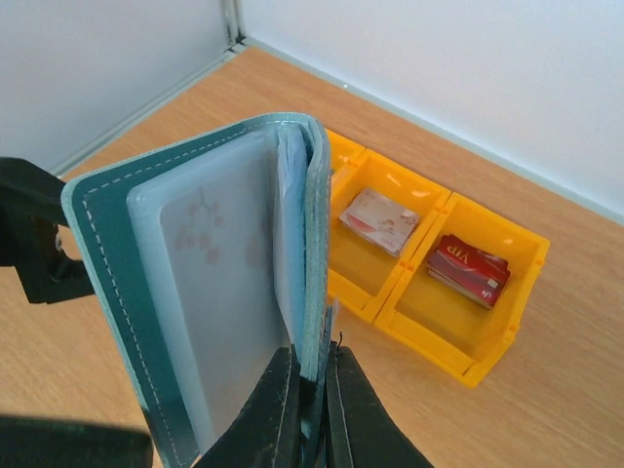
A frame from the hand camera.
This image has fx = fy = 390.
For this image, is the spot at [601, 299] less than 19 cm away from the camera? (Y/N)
N
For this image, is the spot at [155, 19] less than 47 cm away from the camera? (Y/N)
N
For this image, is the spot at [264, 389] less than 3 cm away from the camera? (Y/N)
N
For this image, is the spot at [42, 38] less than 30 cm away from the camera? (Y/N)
N
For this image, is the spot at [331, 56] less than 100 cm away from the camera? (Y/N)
Y
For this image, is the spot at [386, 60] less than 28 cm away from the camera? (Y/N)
N
